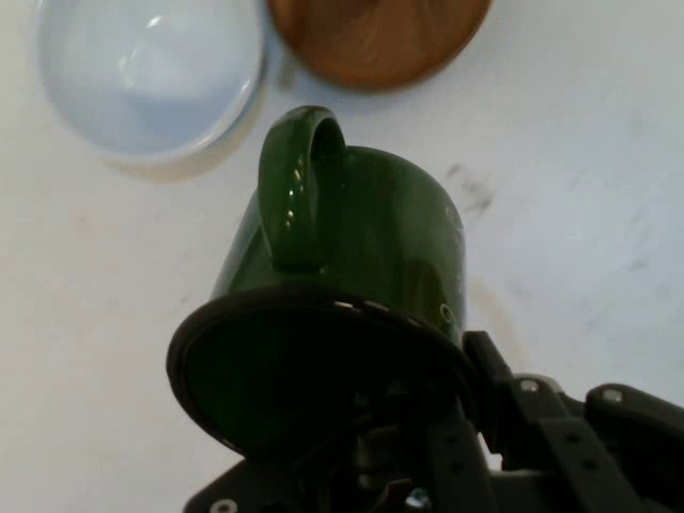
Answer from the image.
Operator: When you look at this picture and think about how far things are from the camera, which would you say is nearer, point (572, 422) or point (418, 97)?
Robot: point (572, 422)
Operator: Tell me how far into the scene point (600, 362) sits, measured from the camera. No need to be exact. Write numbers in words.
Robot: forty-one centimetres
Operator: If I'm looking through this camera, how far away is point (106, 185)? No need to be exact. Write numbers in words.
Robot: forty-seven centimetres
